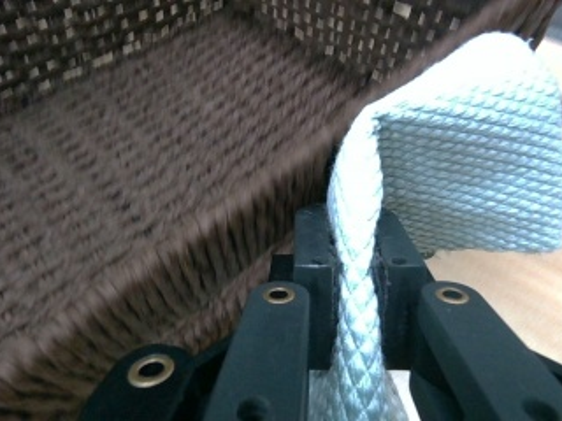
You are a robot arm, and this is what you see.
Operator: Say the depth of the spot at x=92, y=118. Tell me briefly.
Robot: Around 27.3 cm.
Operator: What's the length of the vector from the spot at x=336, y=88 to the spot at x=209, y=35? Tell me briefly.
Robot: Around 12.3 cm.
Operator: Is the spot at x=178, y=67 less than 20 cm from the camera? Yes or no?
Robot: No
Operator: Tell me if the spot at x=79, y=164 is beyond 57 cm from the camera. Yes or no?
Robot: No
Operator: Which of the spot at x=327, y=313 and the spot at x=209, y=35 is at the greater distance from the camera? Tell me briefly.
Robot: The spot at x=209, y=35 sits farther back.
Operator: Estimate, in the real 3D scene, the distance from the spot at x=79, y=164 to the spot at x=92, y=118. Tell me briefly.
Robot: 4.2 cm or so.
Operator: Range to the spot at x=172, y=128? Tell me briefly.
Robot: I'd say 26.0 cm.
